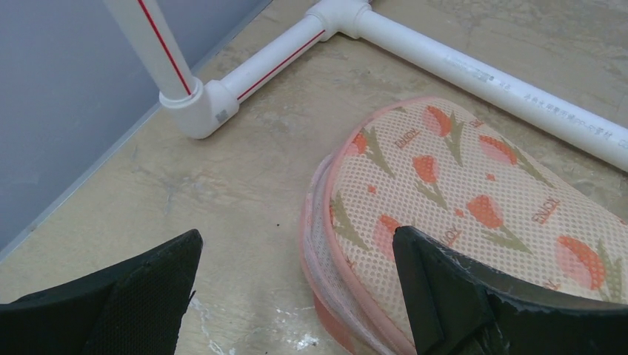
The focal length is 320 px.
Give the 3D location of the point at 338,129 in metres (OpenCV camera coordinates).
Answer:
(0.016, -0.043, 0.269)

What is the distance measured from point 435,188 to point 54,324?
18.8 cm

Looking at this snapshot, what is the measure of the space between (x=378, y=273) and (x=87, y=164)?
0.275m

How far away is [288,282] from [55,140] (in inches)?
9.16

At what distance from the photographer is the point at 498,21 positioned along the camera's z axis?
335mm

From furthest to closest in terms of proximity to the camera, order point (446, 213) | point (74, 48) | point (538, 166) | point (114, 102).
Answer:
point (114, 102) → point (74, 48) → point (538, 166) → point (446, 213)

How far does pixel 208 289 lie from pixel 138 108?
0.204 meters

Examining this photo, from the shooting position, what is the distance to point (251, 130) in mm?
272

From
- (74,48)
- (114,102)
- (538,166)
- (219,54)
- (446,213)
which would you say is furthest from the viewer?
(219,54)

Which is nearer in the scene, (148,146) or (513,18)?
(148,146)

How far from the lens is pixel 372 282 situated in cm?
16.3

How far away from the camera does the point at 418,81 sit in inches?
11.51

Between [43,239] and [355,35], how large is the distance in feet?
1.031

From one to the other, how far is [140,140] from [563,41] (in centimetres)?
41.4

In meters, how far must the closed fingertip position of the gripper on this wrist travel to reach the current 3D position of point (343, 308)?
0.047

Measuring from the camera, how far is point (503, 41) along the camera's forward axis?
12.51 inches

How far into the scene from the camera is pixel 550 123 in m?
0.240

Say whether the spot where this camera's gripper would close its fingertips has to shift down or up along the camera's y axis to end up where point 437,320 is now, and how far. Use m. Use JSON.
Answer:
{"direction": "down", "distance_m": 0.023}

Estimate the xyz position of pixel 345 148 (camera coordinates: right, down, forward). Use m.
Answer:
(0.018, -0.022, 0.215)

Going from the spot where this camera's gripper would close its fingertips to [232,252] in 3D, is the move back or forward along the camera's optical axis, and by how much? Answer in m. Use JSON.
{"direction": "forward", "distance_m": 0.070}

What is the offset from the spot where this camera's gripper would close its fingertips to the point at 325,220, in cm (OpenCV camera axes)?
(1.2, -0.1, 3.8)

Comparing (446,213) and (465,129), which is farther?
(465,129)

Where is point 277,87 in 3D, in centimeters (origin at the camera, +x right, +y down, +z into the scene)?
(-3.9, -8.6, 29.6)

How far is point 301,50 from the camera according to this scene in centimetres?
29.8

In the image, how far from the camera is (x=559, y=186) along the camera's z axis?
0.654 feet

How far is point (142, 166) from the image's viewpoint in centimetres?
25.8

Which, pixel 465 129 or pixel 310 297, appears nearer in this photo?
pixel 310 297
